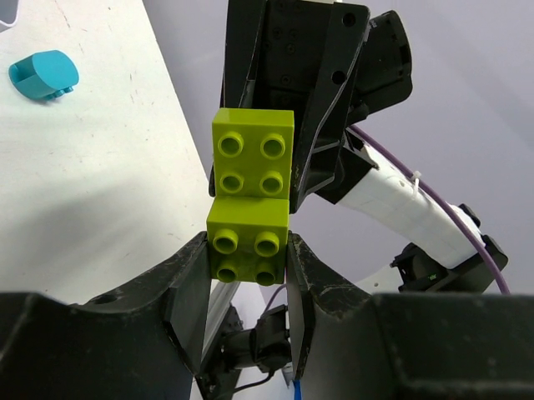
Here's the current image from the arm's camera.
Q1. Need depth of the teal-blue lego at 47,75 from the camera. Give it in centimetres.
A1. around 32.9 centimetres

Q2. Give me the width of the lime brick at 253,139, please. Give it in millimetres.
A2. around 30 millimetres

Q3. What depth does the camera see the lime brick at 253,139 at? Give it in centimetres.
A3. around 12.5 centimetres

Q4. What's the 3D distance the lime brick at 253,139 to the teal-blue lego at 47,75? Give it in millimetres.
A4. around 314 millimetres

